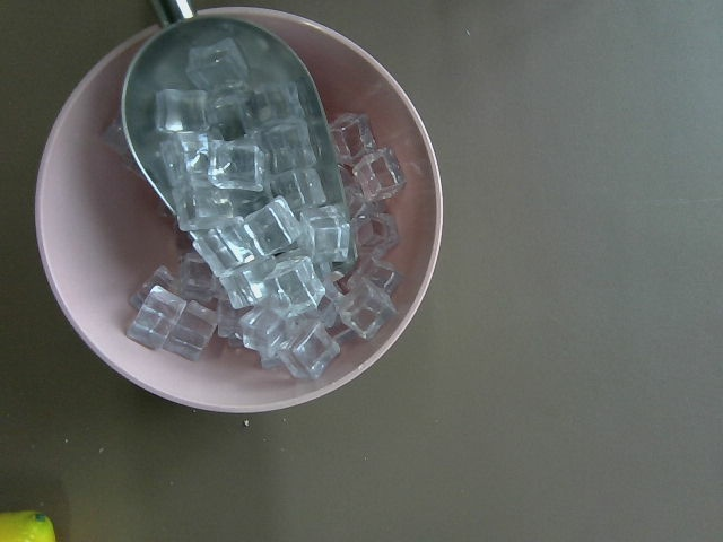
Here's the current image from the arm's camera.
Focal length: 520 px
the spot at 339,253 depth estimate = 26.8 cm
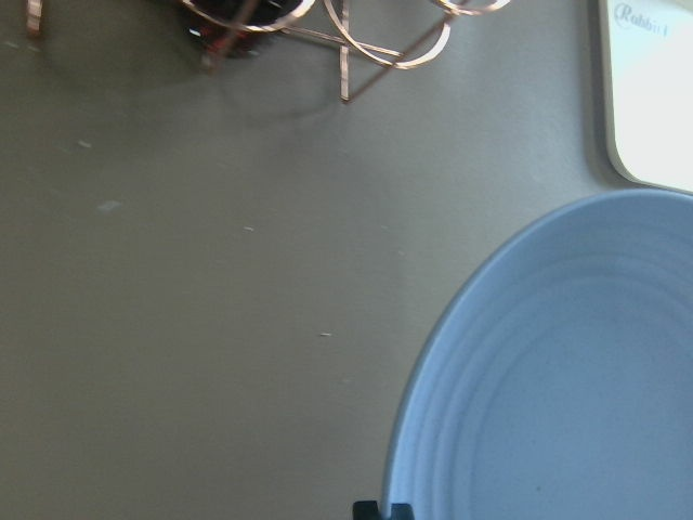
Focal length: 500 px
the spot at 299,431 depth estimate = 29.4 cm
